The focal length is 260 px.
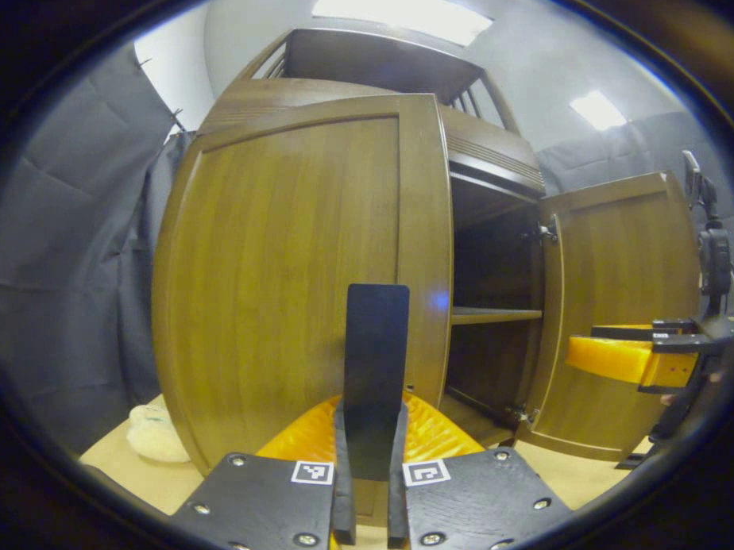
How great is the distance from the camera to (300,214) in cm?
13.6

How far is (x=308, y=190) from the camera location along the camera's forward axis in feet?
0.45

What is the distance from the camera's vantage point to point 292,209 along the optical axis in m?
0.14

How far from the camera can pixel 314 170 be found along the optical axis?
13.6cm

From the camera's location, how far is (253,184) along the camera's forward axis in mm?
142

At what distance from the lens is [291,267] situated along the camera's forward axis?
13.5cm
